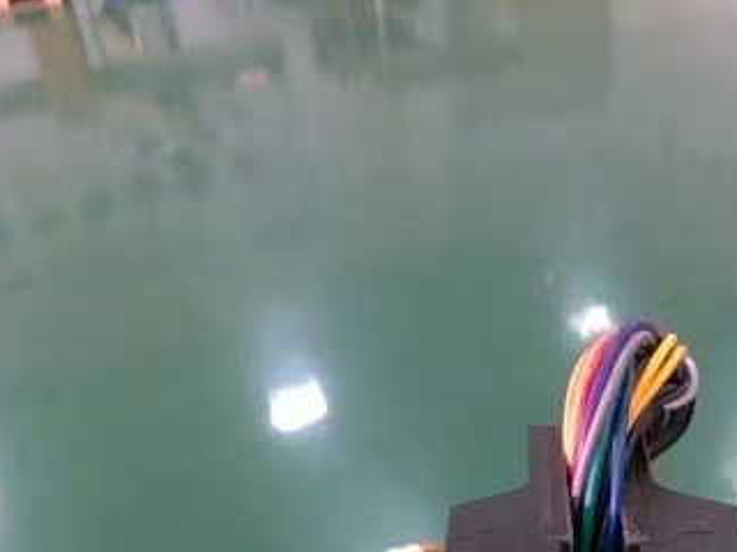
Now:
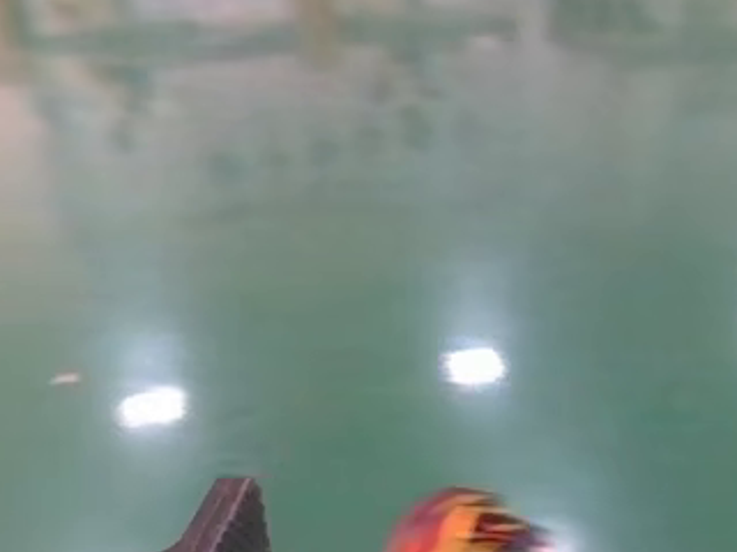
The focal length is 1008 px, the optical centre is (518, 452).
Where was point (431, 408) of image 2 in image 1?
[253, 463]
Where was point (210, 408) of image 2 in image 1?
[14, 503]
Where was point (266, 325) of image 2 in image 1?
[59, 405]
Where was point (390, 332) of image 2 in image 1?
[194, 392]
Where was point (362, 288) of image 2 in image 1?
[158, 350]
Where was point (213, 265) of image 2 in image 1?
out of view
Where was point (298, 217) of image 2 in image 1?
[77, 284]
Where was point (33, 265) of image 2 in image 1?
out of view
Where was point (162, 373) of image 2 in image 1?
out of view
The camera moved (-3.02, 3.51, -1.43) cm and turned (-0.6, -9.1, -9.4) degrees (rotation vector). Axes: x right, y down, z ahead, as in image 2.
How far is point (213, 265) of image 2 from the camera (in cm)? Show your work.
In image 1: out of view, so can't triangulate
Depth: about 255.8 cm
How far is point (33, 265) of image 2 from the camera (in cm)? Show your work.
In image 1: out of view, so can't triangulate
Depth: about 255.8 cm
